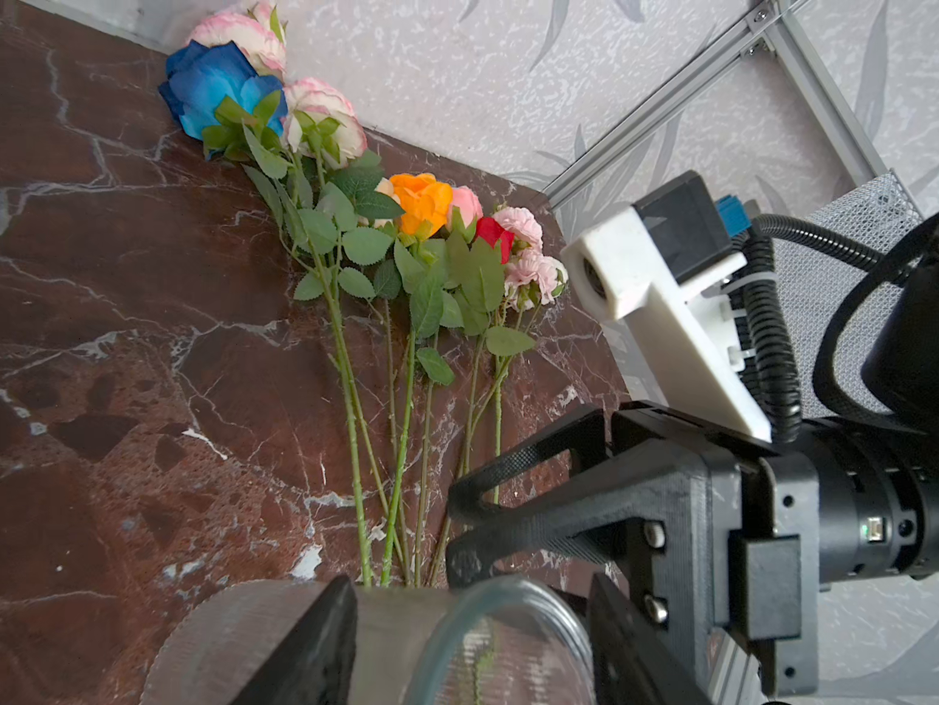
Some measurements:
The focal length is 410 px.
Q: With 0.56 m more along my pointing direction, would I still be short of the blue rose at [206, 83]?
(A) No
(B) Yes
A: (A)
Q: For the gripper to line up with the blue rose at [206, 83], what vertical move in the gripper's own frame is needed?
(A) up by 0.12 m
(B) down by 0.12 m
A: (A)
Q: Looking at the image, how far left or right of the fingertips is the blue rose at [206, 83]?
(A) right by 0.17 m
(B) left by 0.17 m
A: (B)
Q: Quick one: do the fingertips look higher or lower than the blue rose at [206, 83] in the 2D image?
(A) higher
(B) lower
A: (B)
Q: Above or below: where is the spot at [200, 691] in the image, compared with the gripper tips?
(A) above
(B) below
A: (B)
